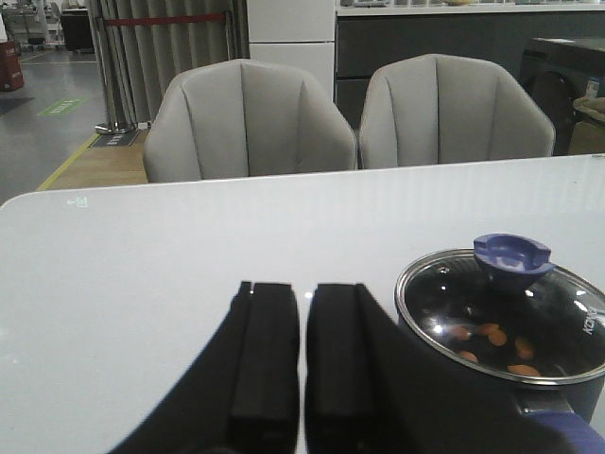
Going by depth from the camera, is the spot at pixel <455, 130> the nearer one relative to the spot at pixel <190, 323>? Yes or no?
no

The spot at pixel <483, 72> and the spot at pixel <260, 328>: which is further from the camera?
spot at pixel <483, 72>

Does the spot at pixel <240, 183> lie beyond 200 centimetres of the camera? Yes or no?
no

What is the depth value of the spot at pixel <485, 253> in cm? Just the number.
36.8

